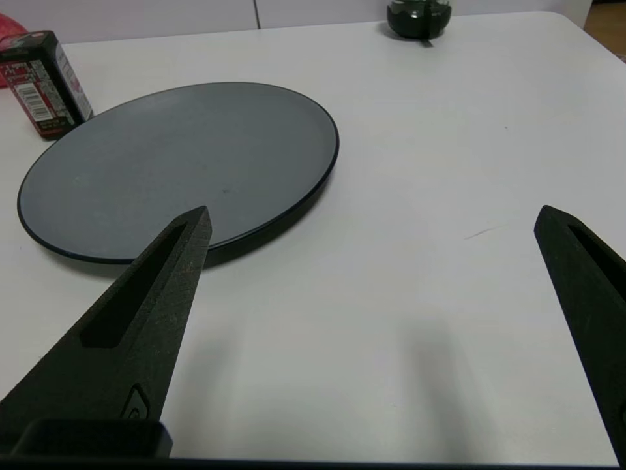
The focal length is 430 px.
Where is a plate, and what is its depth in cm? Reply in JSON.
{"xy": [176, 164], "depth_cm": 33.9}
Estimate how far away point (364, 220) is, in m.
0.291
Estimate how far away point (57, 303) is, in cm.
25.4
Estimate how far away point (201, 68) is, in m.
0.502
